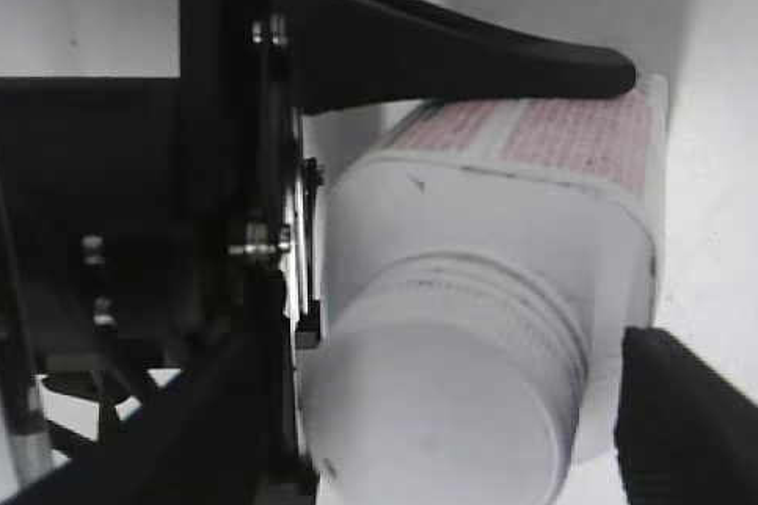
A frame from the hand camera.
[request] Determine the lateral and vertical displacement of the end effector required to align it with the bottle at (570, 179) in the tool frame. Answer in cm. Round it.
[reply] right by 2 centimetres, up by 3 centimetres
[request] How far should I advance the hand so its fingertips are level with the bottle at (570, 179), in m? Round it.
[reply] approx. 0.01 metres
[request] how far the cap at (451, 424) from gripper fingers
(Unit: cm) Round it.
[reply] approx. 2 centimetres
